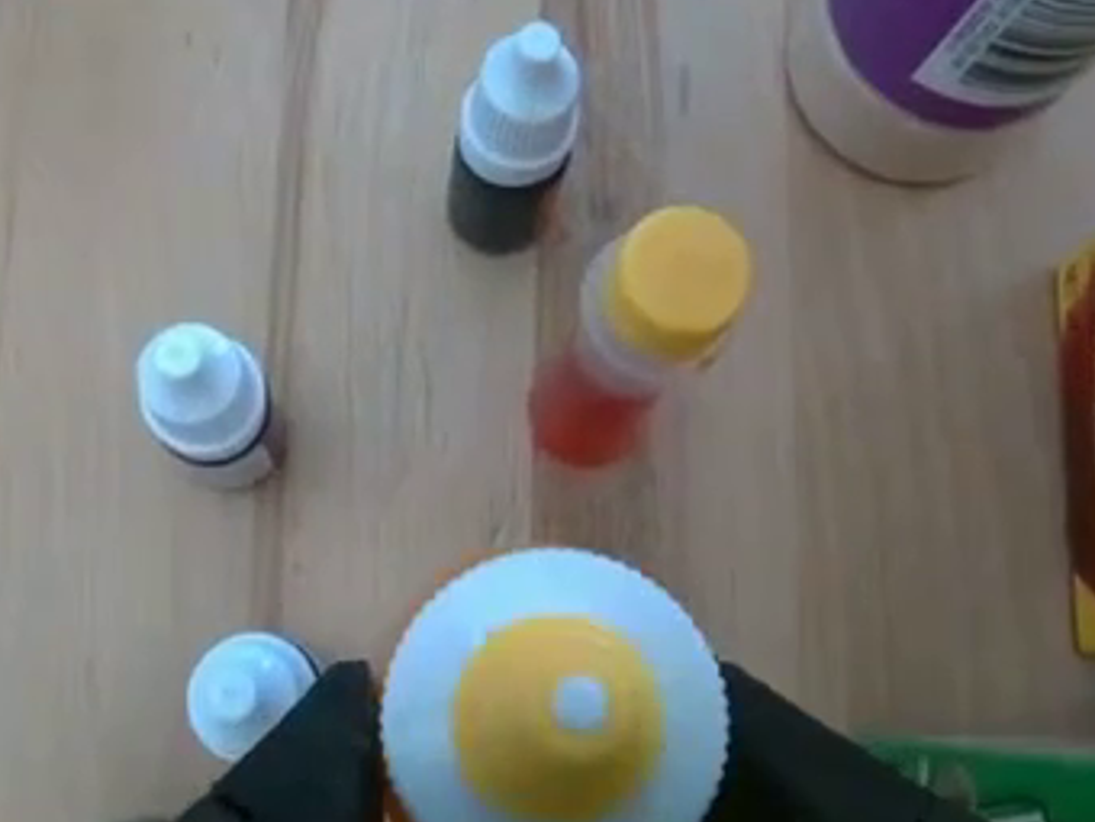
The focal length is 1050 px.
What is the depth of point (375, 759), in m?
0.084
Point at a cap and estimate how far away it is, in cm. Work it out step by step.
Position in the image: (516, 133)
Opposite edges: (510, 186), (531, 23)
Size in pixels = √((531 - 510)² + (186 - 23)²) = 164 px
Physical size ≈ 2.4 cm
Depth = focal length · physical size / size in pixels = 1050 · 2.4 / 164 = 15.4 cm
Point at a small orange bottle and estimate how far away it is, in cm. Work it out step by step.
Position in the image: (668, 278)
Opposite edges: (582, 306), (697, 370)
Size in pixels = √((697 - 582)² + (370 - 306)²) = 132 px
Physical size ≈ 1.6 cm
Depth = focal length · physical size / size in pixels = 1050 · 1.6 / 132 = 12.7 cm
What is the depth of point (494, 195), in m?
0.166
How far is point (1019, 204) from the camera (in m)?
0.192
